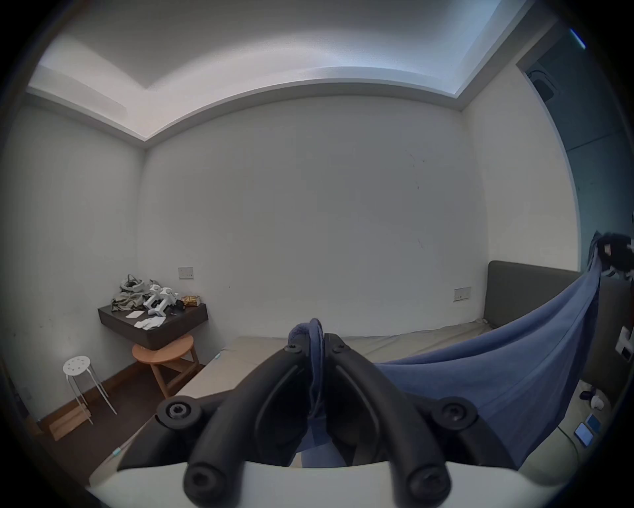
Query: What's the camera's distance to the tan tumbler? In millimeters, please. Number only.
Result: Not visible.
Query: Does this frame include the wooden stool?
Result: Yes.
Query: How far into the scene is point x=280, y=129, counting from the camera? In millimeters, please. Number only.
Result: 1186
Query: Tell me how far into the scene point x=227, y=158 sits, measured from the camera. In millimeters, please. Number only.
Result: 1229
